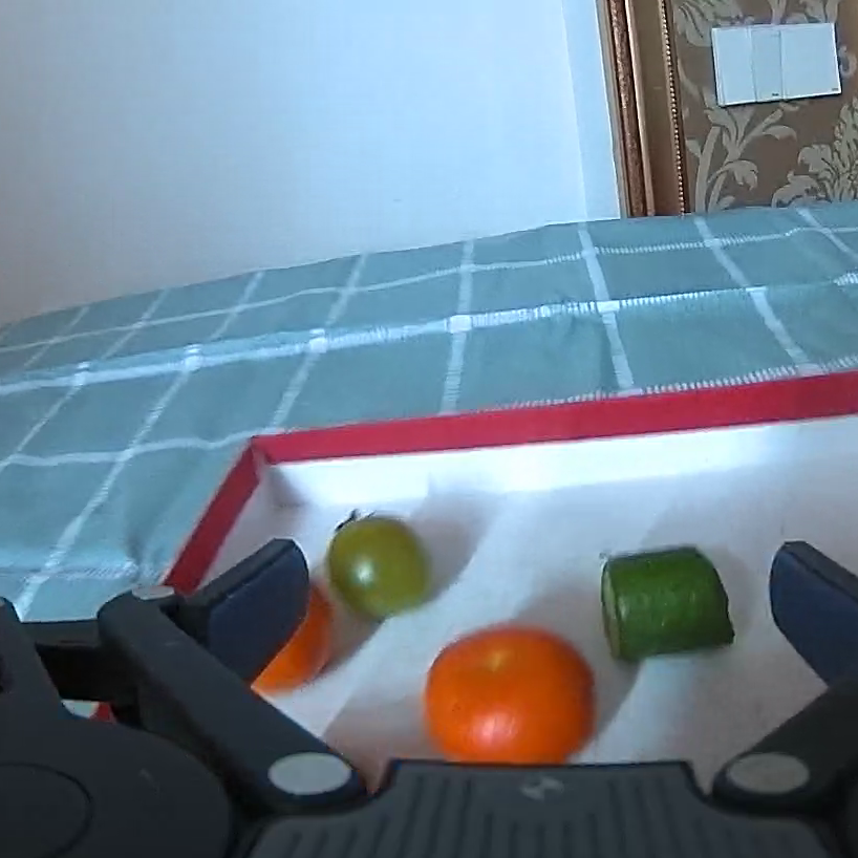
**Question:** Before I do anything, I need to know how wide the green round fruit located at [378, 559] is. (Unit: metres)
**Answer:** It measures about 0.033 metres.

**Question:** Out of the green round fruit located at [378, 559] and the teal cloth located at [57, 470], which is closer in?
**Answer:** The green round fruit is nearer.

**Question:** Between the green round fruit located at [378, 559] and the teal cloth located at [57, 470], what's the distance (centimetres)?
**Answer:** I get 25.1 centimetres.

